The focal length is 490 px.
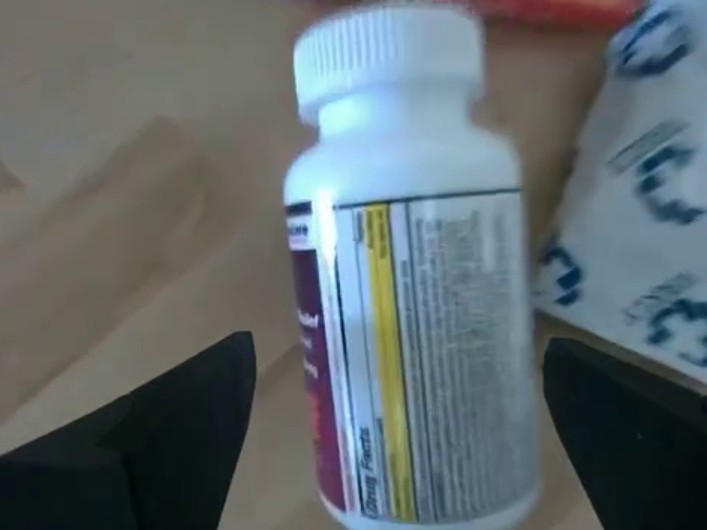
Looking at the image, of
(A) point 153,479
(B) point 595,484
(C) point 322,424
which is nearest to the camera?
(A) point 153,479

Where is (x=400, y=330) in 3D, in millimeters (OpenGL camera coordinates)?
(11, -15, -113)

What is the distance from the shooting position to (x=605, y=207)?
0.495 feet

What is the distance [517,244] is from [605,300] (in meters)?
0.049

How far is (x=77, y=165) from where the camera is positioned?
157mm

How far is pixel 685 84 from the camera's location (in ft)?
0.486

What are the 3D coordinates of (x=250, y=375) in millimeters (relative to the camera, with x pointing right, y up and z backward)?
(-21, -23, -101)

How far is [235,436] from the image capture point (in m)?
0.092

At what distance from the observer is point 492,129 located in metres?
0.178

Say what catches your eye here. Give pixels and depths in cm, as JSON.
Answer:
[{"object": "white pill bottle", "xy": [405, 265], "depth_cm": 11.1}]

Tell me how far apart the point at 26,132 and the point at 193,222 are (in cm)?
5.8

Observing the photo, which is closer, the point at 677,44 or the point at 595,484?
the point at 595,484

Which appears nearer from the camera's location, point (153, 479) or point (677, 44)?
point (153, 479)

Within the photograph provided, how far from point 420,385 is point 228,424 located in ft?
0.153

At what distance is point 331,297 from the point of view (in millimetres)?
119

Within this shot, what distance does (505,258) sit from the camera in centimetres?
12.0

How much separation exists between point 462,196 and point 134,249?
110 mm

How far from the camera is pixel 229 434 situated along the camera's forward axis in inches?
3.50
